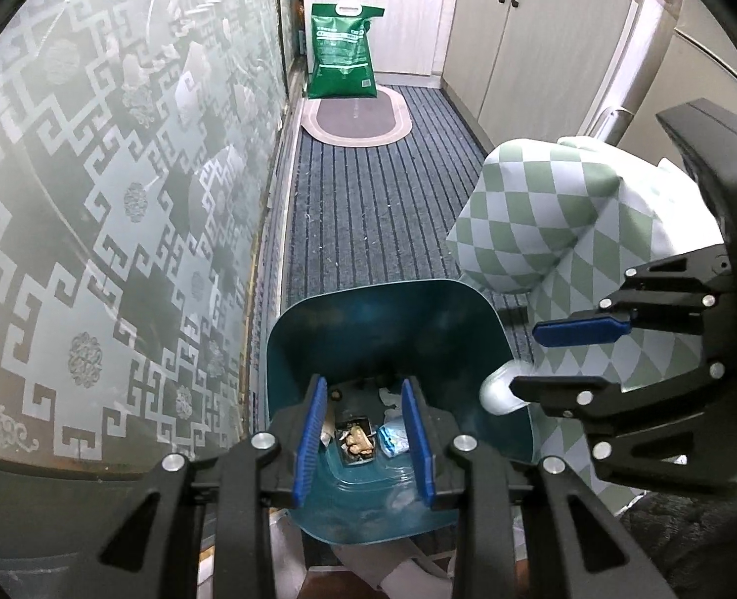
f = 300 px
the striped floor mat at (370, 197) or the teal bin at (380, 320) nearer camera: teal bin
proximity winner the surface at (144, 462) vs the surface at (225, 275): surface at (144, 462)
depth reading for the surface at (284, 546) (inches): 11
the surface at (233, 123) depth value (inches): 13
the surface at (436, 288) distance from viewpoint (inches): 12
camera-to-surface at (144, 377) distance (inches): 6
